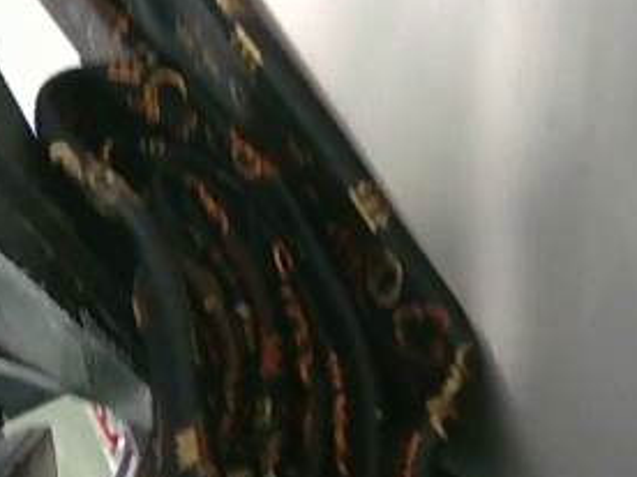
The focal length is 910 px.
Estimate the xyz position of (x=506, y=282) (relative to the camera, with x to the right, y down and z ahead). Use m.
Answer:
(0.023, 0.006, 0.113)

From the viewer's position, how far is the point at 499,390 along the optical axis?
12.2cm

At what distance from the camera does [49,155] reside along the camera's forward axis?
13.6 cm

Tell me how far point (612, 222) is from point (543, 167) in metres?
0.010

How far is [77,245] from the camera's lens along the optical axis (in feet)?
0.437

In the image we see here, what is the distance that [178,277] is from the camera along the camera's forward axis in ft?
0.395

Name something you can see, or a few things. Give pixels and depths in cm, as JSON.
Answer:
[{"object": "coil", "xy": [266, 462], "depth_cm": 11.6}]

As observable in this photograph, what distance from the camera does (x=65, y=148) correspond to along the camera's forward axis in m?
0.130

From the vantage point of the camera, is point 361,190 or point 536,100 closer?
point 536,100

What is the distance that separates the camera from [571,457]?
0.113m

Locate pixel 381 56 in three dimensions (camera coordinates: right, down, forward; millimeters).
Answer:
(8, -22, 115)

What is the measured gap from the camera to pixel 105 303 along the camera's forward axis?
0.437ft

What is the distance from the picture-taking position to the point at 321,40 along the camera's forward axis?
0.126 m

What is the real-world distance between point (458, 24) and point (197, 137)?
48mm

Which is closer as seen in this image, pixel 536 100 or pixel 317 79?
pixel 536 100
